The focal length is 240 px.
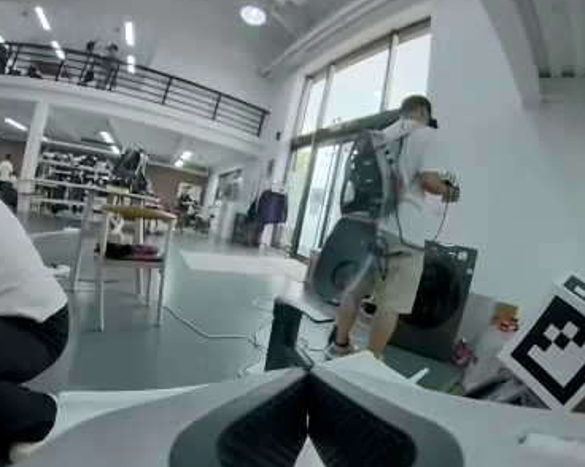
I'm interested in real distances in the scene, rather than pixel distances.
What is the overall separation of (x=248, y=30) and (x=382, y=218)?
6195 mm

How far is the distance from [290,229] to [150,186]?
3.23 m

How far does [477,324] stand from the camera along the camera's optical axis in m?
1.62

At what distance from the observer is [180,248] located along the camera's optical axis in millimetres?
3624

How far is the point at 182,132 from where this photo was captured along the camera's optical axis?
16.151ft

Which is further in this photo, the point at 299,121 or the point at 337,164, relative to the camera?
the point at 299,121

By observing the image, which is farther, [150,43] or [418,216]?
[150,43]

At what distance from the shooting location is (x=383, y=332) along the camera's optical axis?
1.15 m

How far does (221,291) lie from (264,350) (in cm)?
99.4

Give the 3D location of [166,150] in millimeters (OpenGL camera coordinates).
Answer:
(-3293, 2184, -5798)

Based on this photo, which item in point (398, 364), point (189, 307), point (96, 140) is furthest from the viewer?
point (96, 140)

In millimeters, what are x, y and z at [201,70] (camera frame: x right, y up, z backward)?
(-2102, 3703, -4787)

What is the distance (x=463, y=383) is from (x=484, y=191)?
5.737ft

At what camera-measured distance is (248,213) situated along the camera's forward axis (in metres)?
5.21

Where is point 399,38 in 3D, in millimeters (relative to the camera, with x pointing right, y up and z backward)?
(1739, 3311, -3218)

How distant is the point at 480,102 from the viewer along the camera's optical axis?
1951 mm

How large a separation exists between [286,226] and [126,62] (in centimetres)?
494.9

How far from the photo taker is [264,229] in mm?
5196

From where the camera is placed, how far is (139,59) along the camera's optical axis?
416.1cm

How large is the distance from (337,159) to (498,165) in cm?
259.9

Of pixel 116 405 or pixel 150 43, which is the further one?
pixel 150 43

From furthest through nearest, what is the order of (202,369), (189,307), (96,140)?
(96,140), (189,307), (202,369)

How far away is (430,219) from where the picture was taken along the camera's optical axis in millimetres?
2366
